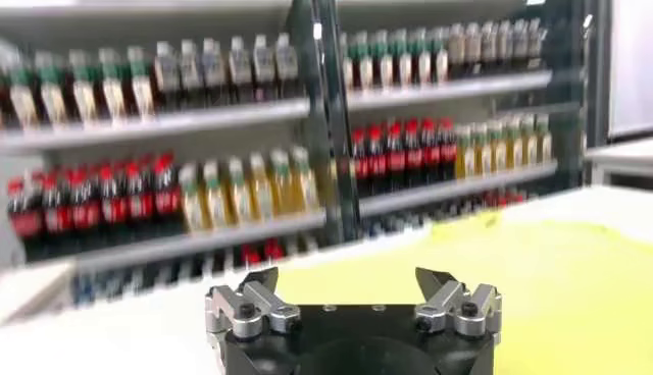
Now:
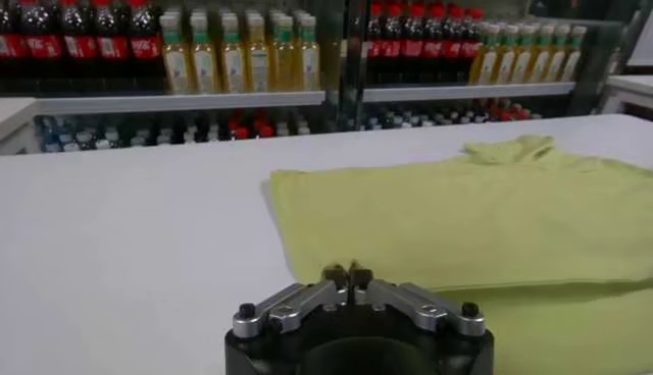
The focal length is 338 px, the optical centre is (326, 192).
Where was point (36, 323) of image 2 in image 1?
out of view
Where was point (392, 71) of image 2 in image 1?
[383, 182]
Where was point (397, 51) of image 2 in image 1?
[383, 165]
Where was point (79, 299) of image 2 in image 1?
out of view
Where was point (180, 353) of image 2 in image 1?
out of view
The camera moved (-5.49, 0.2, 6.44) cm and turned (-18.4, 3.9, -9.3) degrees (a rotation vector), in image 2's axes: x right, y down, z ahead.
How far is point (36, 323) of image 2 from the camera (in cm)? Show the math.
Match in image 1: out of view, so can't triangulate
Depth ≈ 22.5 cm
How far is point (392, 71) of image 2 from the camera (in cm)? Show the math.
Match in image 1: (383, 182)
Lens distortion: small
Without the rotation = (383, 182) rotated by (18.4, -3.9, 9.3) degrees = (372, 78)
Parallax in x = 372 - 392 = -20 px
Pixels from centre = 372 - 326 = 46 px
Depth = (focal length · move right - pixels from centre · move ahead) / parallax = (338 · (-5.49) - 46 · 6.44) / (-20) = (-1855.62 - 296.24) / (-20) = -2151.86 / (-20) = 107.6 cm
